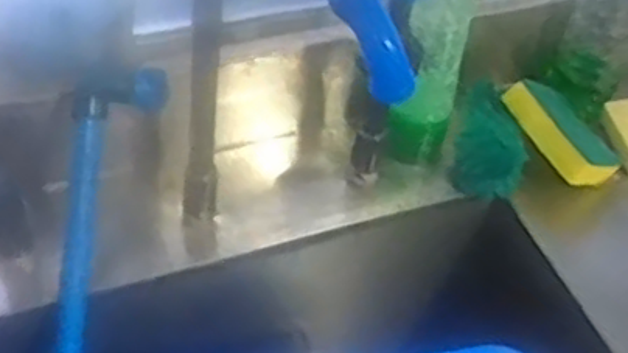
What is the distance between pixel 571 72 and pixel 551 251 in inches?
7.11

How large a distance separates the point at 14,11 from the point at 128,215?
0.656 ft

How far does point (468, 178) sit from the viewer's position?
2.603 ft

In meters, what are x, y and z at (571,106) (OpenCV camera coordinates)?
(0.235, -0.064, 0.852)

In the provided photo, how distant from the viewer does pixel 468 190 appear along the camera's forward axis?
80.6 centimetres

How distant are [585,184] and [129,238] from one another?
394mm

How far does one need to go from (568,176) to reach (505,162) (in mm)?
53

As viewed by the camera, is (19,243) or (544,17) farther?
(544,17)

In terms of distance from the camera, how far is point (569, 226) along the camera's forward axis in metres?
0.795

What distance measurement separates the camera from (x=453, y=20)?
0.722 meters

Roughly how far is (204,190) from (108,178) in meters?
0.101

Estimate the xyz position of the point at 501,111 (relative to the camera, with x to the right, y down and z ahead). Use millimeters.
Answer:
(167, -58, 830)

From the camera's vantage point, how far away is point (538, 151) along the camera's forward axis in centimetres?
80.8

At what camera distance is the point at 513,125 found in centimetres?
81.9

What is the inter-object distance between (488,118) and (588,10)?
0.440 ft

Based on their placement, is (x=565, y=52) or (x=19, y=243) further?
(x=565, y=52)

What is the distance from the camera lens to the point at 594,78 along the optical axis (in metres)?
0.851

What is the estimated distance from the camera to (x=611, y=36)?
838 mm

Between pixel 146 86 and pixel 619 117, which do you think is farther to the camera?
pixel 619 117

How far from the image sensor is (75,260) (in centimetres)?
69.2

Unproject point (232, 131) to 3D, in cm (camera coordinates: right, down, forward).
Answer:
(-8.2, -4.6, 94.3)
